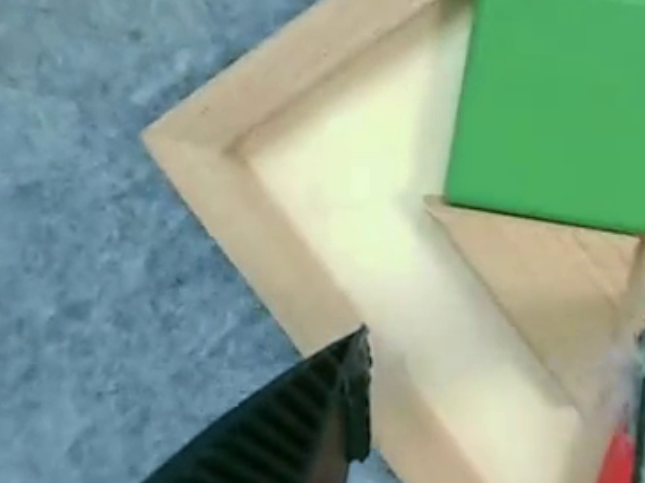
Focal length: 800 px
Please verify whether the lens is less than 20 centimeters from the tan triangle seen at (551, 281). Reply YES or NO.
YES
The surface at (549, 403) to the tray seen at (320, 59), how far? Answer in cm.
Estimated: 7.0 centimeters.
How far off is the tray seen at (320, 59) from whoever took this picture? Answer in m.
Its depth is about 0.125 meters.
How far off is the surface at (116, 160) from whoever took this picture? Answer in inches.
Somewhere near 5.6 inches.
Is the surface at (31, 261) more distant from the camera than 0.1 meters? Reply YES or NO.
YES
